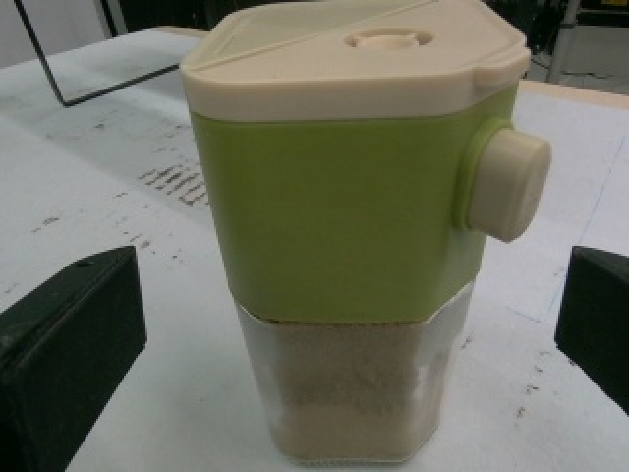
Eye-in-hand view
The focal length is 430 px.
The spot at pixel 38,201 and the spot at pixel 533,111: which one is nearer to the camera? Comparing the spot at pixel 38,201 and the spot at pixel 533,111, the smaller distance from the camera belongs to the spot at pixel 38,201.
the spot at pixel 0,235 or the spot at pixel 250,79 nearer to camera Between the spot at pixel 250,79 and the spot at pixel 0,235, the nearer to the camera turns out to be the spot at pixel 250,79.
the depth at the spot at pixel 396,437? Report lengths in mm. In camera coordinates, the spot at pixel 396,437 has a depth of 126 millimeters.
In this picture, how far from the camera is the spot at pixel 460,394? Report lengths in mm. The estimated depth of the spot at pixel 460,394 from the camera is 156 millimeters.
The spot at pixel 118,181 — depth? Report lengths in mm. Along the camera's viewing axis, the spot at pixel 118,181 is 293 millimeters out.
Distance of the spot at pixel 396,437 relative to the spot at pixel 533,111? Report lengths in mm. distance from the spot at pixel 533,111 to the spot at pixel 396,437 is roughly 308 millimeters
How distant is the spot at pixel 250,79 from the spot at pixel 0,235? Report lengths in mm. The straight-line distance between the spot at pixel 0,235 and the spot at pixel 250,79 is 261 millimeters.
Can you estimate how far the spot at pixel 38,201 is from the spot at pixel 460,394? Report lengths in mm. Between the spot at pixel 460,394 and the spot at pixel 38,201, the distance is 279 millimeters.
